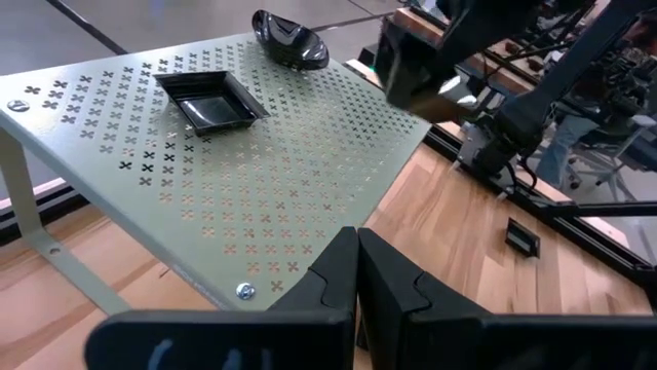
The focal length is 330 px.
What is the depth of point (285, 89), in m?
0.313
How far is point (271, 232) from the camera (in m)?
0.195
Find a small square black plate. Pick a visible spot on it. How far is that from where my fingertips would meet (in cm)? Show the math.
Where the fingertips would meet: at (361, 246), depth ≈ 11.0 cm
Small square black plate: at (524, 239), depth ≈ 55.1 cm
Ahead = object depth - fingertip depth = 55.1 - 11.0 = 44.1 cm
Right of the fingertips ≈ 31.2 cm
Down from the fingertips ≈ 6.7 cm
Total distance = √(ahead² + right² + down²) = √(44.1² + 31.2² + 6.7²) = 54.4 cm
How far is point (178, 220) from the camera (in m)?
0.177
